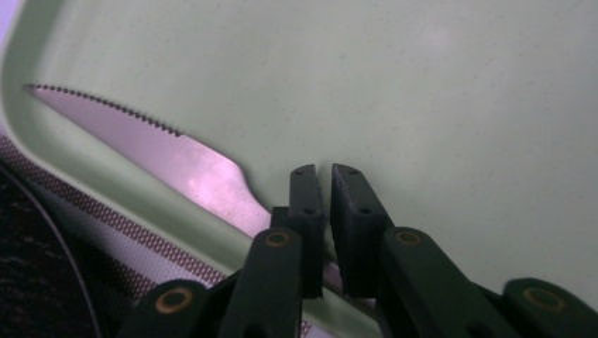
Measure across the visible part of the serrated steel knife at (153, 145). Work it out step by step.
True size ≈ 1.9 cm
Endpoints: (139, 166), (166, 127)
Apparent size = √((166 - 139)² + (166 - 127)²) = 47 px
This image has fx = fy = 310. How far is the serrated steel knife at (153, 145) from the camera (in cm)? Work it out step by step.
Depth = focal length · true size / apparent size = 310 · 1.9 / 47 = 12.5 cm
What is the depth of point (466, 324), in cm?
4.6
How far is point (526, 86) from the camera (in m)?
0.101
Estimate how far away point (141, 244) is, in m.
0.122
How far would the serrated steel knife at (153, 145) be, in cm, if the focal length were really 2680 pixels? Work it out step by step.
Depth = focal length · true size / apparent size = 2680 · 1.9 / 47 = 108.3 cm
